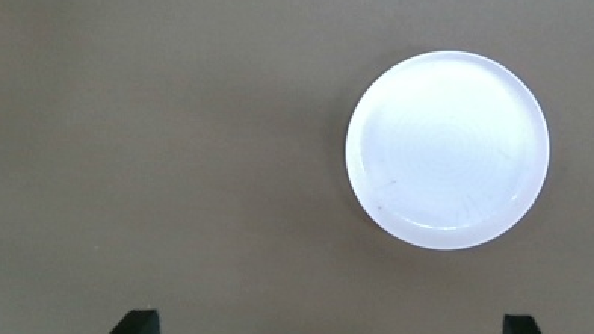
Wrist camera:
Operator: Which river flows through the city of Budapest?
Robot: The Danube flows through Budapest.
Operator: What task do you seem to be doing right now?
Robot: I can't tell for certain, but it may involve the plate below my open gripper.
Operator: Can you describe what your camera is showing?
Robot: A round white plate sits on a plain brownish-grey surface, with two dark gripper tips just visible at the bottom edge.
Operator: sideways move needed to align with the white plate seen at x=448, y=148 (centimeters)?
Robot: It comes to 8.2 cm to the right.
